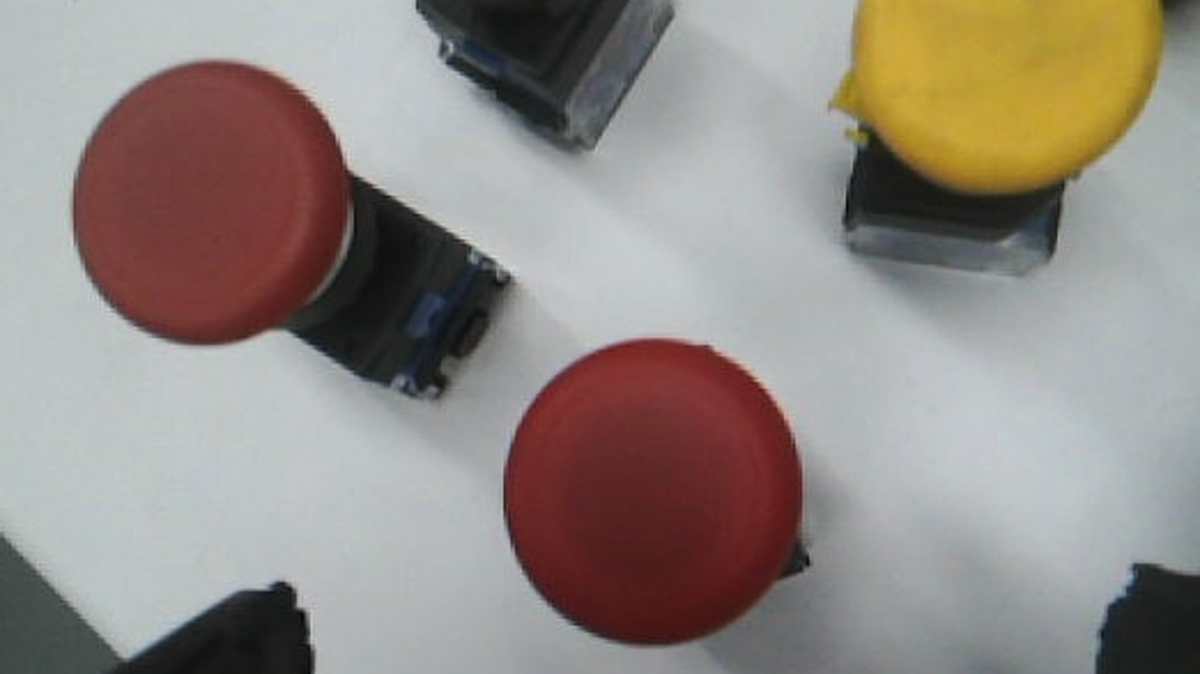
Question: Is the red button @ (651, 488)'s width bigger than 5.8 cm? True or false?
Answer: false

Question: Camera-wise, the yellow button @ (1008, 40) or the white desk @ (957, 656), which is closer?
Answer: Going with the yellow button.

